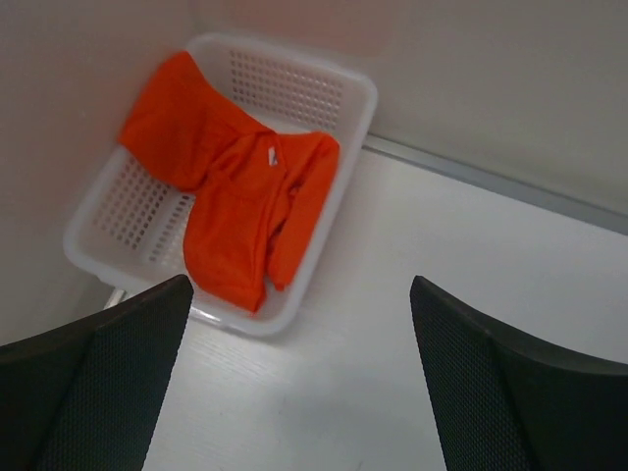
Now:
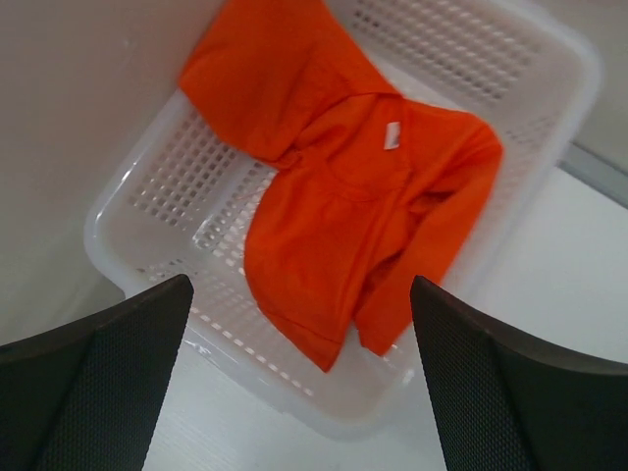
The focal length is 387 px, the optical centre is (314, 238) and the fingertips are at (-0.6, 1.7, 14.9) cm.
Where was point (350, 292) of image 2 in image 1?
[259, 253]
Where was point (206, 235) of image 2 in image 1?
[154, 251]
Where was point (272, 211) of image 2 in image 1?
[198, 219]
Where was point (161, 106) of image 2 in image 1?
[108, 157]
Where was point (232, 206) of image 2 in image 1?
[170, 228]
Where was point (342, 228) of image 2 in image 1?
[247, 216]
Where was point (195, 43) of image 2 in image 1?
[127, 115]
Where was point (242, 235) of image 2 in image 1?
[181, 243]
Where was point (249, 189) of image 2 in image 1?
[182, 215]
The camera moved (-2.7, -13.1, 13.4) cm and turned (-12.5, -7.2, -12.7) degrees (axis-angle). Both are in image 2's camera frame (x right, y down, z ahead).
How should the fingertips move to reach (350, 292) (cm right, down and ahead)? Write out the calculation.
In image 1: (259, 253)
Lens distortion: small
Corrected for the turn = (259, 253) rotated by (12.5, 7.2, 12.7) degrees = (315, 161)
Parallax in y = 161 - 292 = -131 px
Pixels from centre = 161 - 238 = -77 px
Depth = (focal length * move down - pixels from centre * move ahead) / parallax = (387 * (-13.1) - (-77) * 13.4) / (-131) = (-5069.7 - (-1031.8)) / (-131) = -4037.9 / (-131) = 30.8 cm
Right of the camera = (x - centre x) * depth / focal length = (350 - 314) * 30.8 / 387 = 2.9 cm
Down from the camera = (y - centre y) * depth / focal length = (292 - 238) * 30.8 / 387 = 4.3 cm
Offset = (right, down, depth) - fingertips = (2.9, 4.3, 30.8) - (-0.6, 1.7, 14.9) = (3.5, 2.6, 15.9) cm
Between the fingers? no
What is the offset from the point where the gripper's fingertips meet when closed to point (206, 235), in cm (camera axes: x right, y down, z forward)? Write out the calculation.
In image 1: (154, 251)
Lens distortion: small
Corrected for the turn = (154, 251) rotated by (12.5, 7.2, 12.7) degrees = (215, 138)
Parallax in y = 138 - 235 = -97 px
Pixels from centre = 138 - 238 = -100 px
Depth = (focal length * move down - pixels from centre * move ahead) / parallax = (387 * (-13.1) - (-100) * 13.4) / (-97) = (-5069.7 - (-1340)) / (-97) = -3729.7 / (-97) = 38.5 cm
Right of the camera = (x - centre x) * depth / focal length = (206 - 314) * 38.5 / 387 = -10.7 cm
Down from the camera = (y - centre y) * depth / focal length = (235 - 238) * 38.5 / 387 = -0.3 cm
Offset = (right, down, depth) - fingertips = (-10.7, -0.3, 38.5) - (-0.6, 1.7, 14.9) = (-10.1, -2.0, 23.6) cm
Between the fingers? no
